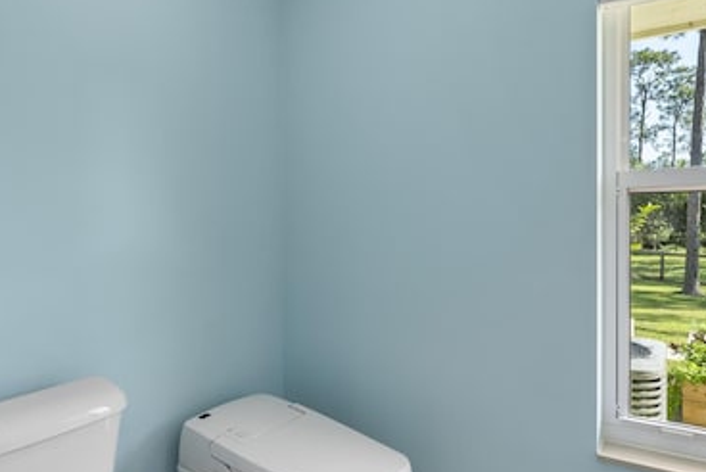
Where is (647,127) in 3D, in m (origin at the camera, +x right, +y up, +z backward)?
(0.86, 0.32, -1.50)

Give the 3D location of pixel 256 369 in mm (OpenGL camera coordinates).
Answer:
(-369, -505, -1936)

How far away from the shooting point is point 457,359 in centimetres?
167

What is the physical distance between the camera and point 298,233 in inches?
79.7

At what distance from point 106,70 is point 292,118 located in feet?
2.39

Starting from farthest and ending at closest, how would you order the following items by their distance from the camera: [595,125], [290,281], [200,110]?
1. [290,281]
2. [200,110]
3. [595,125]

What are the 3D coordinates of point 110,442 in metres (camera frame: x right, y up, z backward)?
(-0.61, -0.52, -1.29)

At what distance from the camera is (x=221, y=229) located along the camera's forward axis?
180cm

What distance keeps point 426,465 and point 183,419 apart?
0.83m

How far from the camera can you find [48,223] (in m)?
1.35

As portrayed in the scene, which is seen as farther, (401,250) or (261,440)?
(401,250)

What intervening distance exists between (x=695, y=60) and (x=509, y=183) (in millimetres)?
600

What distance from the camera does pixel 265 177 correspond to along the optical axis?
6.48ft

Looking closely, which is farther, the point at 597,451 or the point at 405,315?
the point at 405,315

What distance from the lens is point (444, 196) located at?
66.6 inches

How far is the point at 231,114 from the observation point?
184 centimetres

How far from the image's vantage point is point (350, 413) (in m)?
1.89

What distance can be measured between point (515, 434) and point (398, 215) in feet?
2.59

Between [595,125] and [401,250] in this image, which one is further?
[401,250]

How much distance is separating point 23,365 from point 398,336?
1109mm

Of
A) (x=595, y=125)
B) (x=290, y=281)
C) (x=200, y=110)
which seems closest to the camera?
(x=595, y=125)

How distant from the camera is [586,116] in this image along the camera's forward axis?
1.46 metres

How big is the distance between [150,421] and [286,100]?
1259mm
